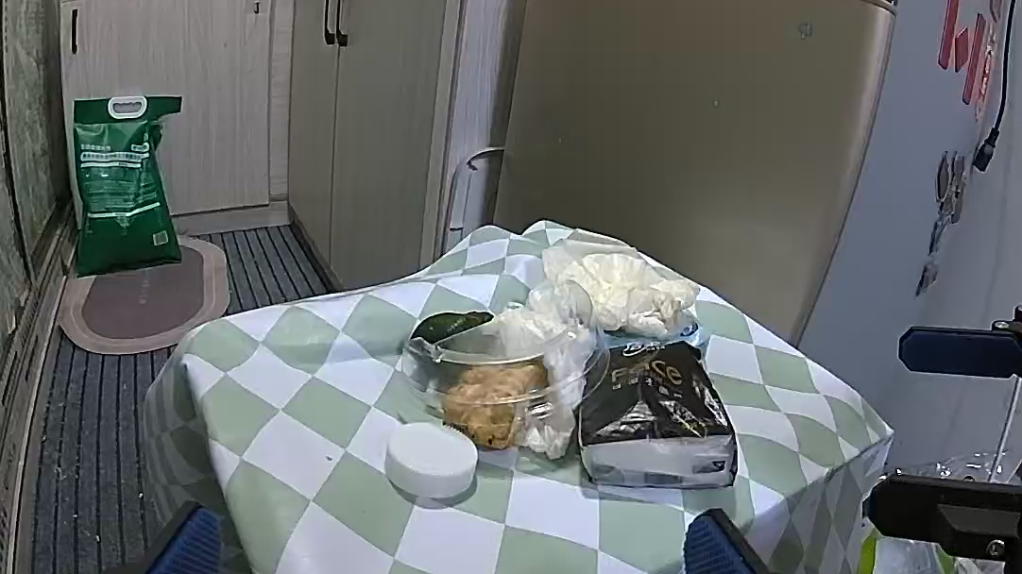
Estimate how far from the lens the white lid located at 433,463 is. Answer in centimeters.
~18.6 centimeters
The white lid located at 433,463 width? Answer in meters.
~0.029 meters
